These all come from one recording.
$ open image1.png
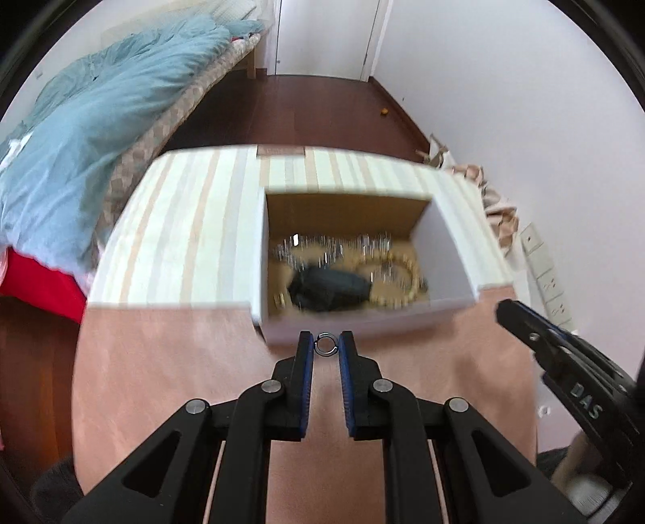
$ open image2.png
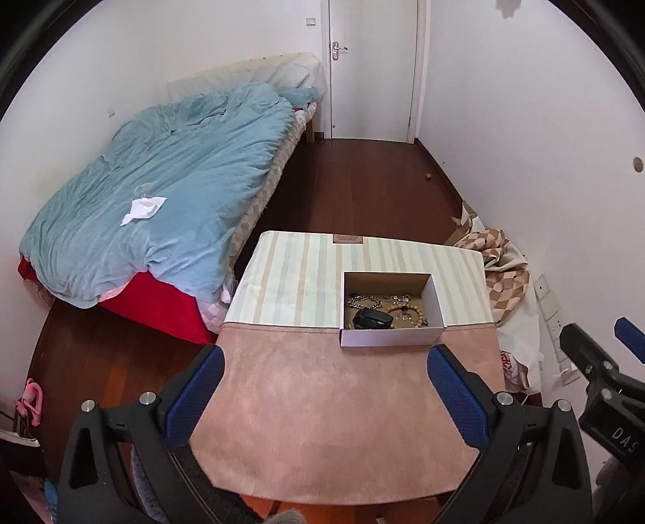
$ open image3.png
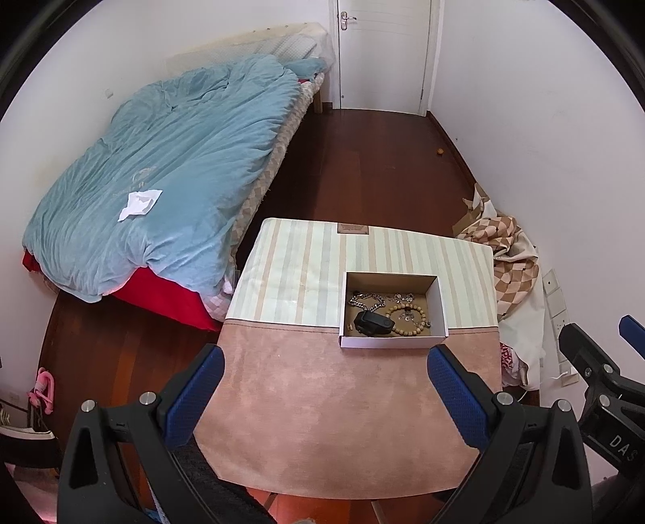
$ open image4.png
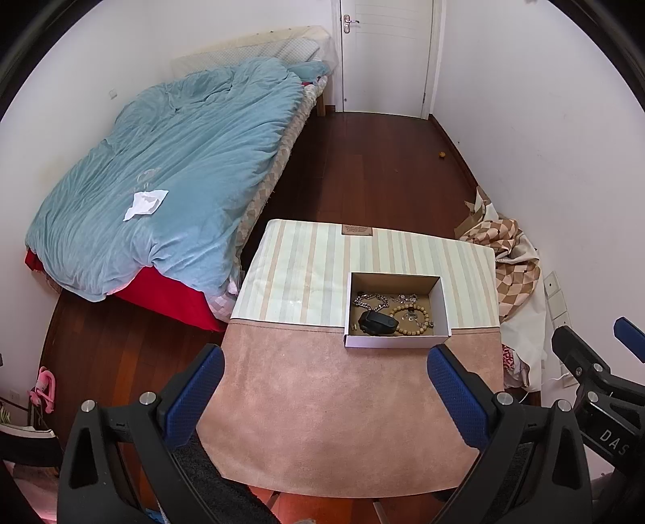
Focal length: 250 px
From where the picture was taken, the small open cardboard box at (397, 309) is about 46.4 centimeters away.
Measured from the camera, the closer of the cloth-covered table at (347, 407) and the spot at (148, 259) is the cloth-covered table at (347, 407).
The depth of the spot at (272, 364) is 42.1 centimeters.
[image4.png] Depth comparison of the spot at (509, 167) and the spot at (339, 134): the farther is the spot at (339, 134).
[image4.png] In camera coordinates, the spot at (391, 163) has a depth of 150.8 centimeters.
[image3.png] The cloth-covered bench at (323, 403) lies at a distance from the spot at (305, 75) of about 183.7 centimeters.
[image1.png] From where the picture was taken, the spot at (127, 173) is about 32.4 centimeters away.
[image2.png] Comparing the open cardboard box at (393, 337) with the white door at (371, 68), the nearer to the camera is the open cardboard box.
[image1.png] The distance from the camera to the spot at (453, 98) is 86.5 centimeters.
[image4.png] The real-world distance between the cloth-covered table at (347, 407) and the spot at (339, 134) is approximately 193.2 centimeters.
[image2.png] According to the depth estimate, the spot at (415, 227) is 132.6 centimeters from the camera.
